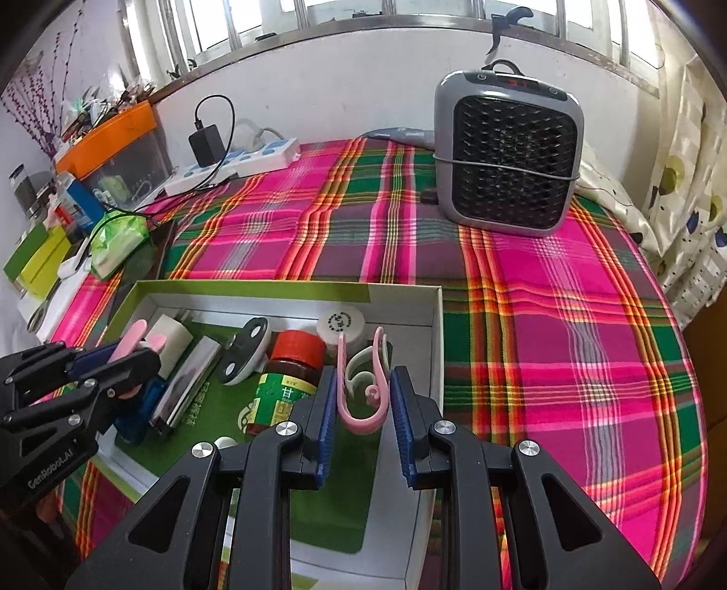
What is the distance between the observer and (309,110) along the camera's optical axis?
388 mm

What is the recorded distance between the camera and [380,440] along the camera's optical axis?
0.409ft

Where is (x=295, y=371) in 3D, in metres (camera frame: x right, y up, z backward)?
(-0.030, -0.031, -0.123)

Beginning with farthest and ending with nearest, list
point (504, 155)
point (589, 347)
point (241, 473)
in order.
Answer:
point (504, 155) > point (589, 347) > point (241, 473)

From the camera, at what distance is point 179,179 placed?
14.69 inches

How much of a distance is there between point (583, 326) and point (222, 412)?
0.24m

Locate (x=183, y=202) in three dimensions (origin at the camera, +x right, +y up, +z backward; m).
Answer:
(-0.284, 0.163, -0.360)

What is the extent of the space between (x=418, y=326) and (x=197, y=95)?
1.964 feet

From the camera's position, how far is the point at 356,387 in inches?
5.04

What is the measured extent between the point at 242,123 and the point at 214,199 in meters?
0.22

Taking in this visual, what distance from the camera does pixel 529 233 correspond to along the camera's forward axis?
7.77 inches

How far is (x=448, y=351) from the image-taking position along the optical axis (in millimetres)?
152

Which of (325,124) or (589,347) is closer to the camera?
(589,347)

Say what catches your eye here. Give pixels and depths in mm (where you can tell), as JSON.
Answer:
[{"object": "grey fan heater", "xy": [509, 154], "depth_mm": 155}, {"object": "pink hook", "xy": [364, 418]}, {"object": "box", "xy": [273, 286], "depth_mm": 155}]

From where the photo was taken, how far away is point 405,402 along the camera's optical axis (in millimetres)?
91

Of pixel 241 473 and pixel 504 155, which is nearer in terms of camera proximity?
pixel 241 473

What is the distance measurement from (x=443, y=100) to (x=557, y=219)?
126 mm

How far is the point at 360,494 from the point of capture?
0.356 feet
